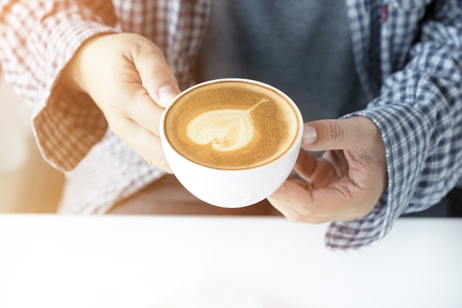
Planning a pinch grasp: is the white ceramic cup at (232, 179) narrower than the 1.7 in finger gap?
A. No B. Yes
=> A. No
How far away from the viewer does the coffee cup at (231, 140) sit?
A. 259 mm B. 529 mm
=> B. 529 mm
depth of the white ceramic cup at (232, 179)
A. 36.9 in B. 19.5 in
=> B. 19.5 in
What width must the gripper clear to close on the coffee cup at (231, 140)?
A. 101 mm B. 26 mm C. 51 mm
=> A. 101 mm
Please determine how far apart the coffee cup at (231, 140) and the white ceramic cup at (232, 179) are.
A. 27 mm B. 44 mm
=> B. 44 mm
